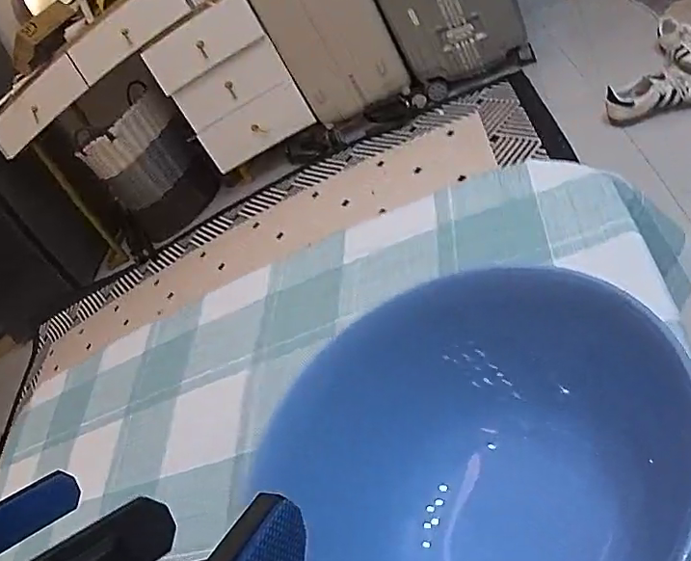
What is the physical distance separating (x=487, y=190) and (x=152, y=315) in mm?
1562

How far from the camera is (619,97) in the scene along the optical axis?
124.9 cm

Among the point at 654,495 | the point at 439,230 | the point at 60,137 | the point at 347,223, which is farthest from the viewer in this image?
the point at 60,137

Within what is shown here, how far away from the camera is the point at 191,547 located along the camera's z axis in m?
0.377

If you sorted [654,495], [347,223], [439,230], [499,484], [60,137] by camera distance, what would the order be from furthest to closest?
[60,137] → [347,223] → [439,230] → [499,484] → [654,495]

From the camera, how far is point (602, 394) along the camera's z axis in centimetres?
22.7

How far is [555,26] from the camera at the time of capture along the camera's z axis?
1.877 meters

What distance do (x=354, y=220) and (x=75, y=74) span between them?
112.6 cm

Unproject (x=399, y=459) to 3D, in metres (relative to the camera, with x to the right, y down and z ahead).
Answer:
(0.023, 0.083, 0.269)

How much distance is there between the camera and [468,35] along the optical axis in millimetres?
1683

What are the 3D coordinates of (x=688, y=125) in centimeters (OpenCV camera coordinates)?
(75.5, -37.8, 116.0)

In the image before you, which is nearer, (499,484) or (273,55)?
(499,484)

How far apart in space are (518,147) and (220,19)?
0.996 m

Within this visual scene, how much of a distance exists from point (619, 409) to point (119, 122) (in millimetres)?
2028

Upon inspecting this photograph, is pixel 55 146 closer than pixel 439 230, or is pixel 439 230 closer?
pixel 439 230

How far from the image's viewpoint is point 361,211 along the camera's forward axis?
156.3cm

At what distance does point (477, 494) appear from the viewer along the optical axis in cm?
25.8

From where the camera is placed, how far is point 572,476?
23.9cm

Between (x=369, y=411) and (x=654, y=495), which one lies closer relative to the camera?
(x=654, y=495)

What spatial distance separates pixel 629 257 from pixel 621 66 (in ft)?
4.639

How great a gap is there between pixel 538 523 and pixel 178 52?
6.027 feet

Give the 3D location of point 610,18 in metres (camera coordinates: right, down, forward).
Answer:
(0.837, -0.930, 1.754)

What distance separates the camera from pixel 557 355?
24.6 cm
